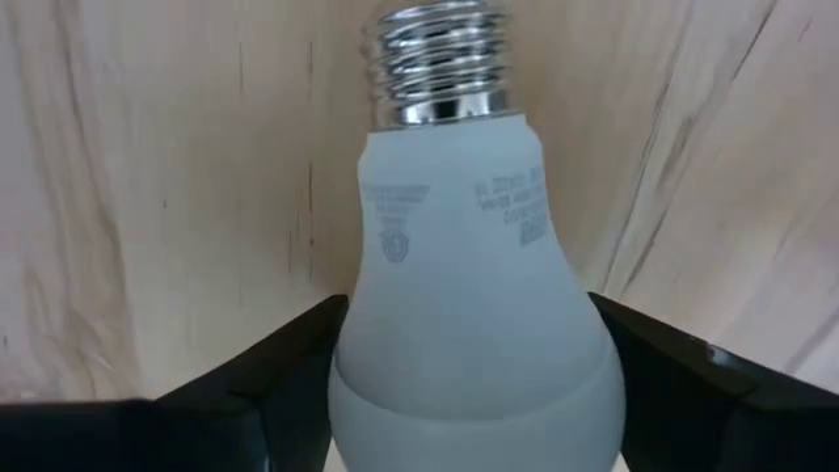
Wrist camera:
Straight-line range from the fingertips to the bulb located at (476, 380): 0.043 m.
